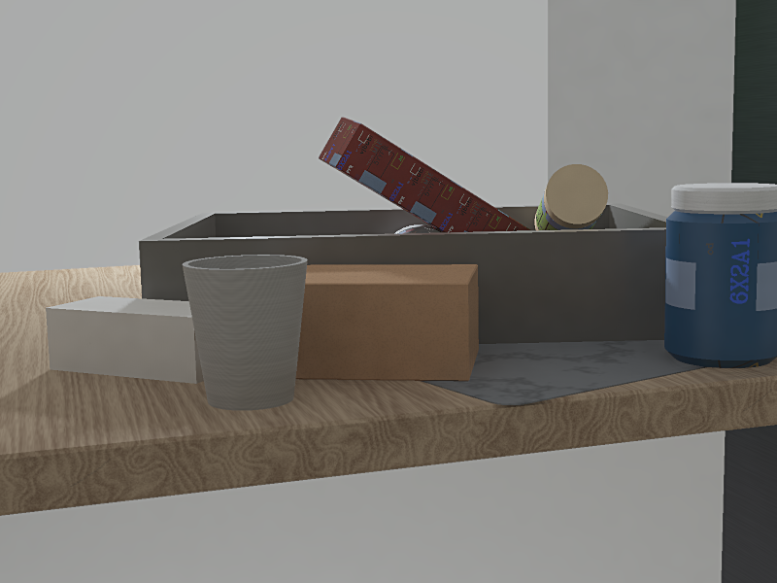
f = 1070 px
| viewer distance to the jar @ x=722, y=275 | 62.1 cm. |
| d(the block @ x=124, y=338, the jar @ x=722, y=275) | 35.7 cm. |
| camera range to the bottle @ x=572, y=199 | 81.7 cm. |
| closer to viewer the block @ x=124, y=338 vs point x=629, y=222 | The block @ x=124, y=338. |
